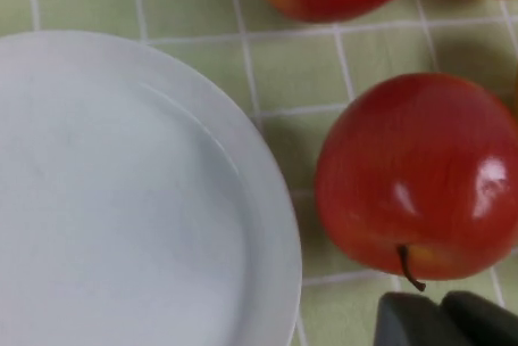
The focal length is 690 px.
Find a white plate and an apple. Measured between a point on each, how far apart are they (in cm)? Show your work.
White plate: pixel (57, 255), depth ≈ 28.3 cm
Apple: pixel (423, 179), depth ≈ 24.1 cm
Gap in the image plane ≈ 13.8 cm
Depth gap = 28.3 − 24.1 = 4.2 cm
Distance = √(gap in the image plane² + depth gap²) = √(13.8² + 4.2²) = 14.4 cm
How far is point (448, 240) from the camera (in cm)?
24.3
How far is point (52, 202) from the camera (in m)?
0.289
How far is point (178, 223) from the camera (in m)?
0.295
